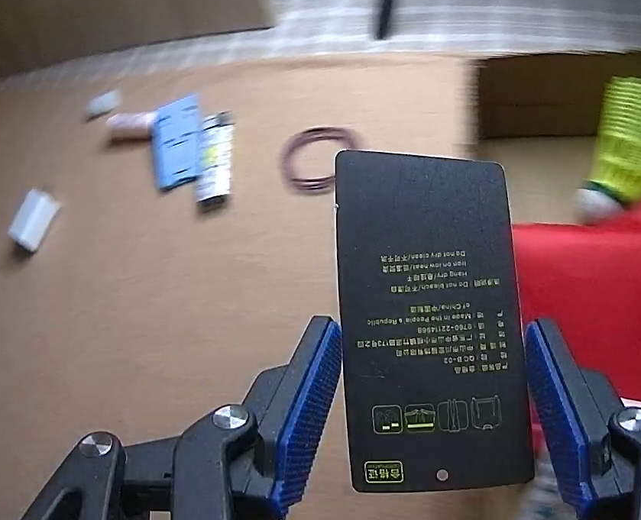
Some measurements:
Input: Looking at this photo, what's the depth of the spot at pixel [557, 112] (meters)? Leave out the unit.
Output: 0.237
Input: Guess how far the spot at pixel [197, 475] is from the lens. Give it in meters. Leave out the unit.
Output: 0.071
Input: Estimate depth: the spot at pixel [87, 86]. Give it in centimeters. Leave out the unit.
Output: 47.2
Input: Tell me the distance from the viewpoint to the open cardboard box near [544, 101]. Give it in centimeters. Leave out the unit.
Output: 23.3
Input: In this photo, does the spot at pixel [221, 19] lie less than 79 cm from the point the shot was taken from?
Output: Yep.
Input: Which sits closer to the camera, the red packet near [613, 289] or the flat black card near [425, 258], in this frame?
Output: flat black card
